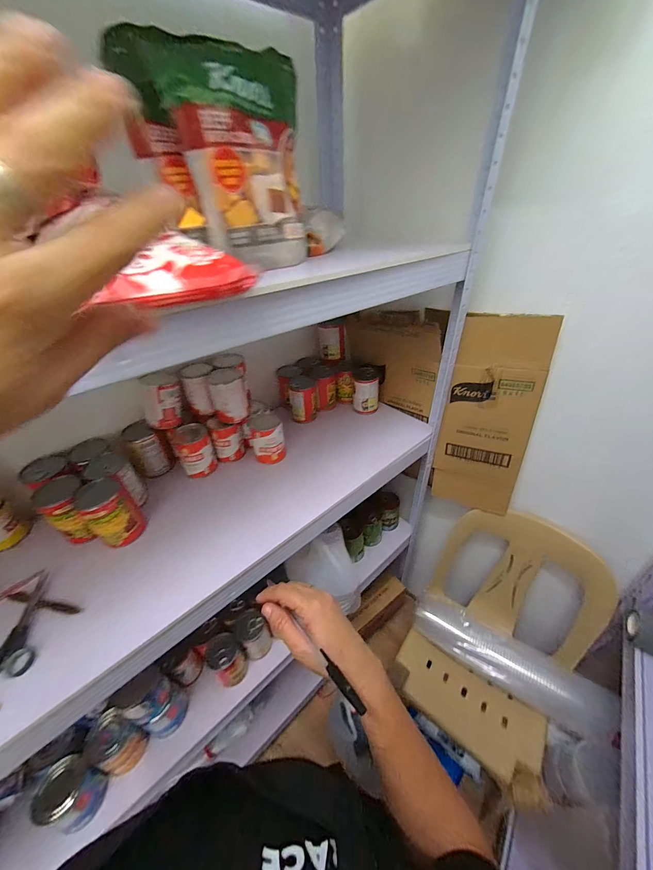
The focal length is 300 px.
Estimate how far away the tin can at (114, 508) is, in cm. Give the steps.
Edges: (88, 482), (132, 543)
Actual size ≈ 13.6 cm
Apparent size = √((132 - 88)² + (543 - 482)²) = 75 px
Depth = focal length × actual size / apparent size = 300 × 13.6 / 75 = 54.4 cm
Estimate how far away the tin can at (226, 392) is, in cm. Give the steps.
Edges: (224, 368), (234, 424)
Actual size ≈ 12.7 cm
Apparent size = √((234 - 224)² + (424 - 368)²) = 57 px
Depth = focal length × actual size / apparent size = 300 × 12.7 / 57 = 66.8 cm
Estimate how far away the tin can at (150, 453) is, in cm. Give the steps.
Edges: (134, 422), (162, 476)
Actual size ≈ 13.7 cm
Apparent size = √((162 - 134)² + (476 - 422)²) = 61 px
Depth = focal length × actual size / apparent size = 300 × 13.7 / 61 = 67.4 cm
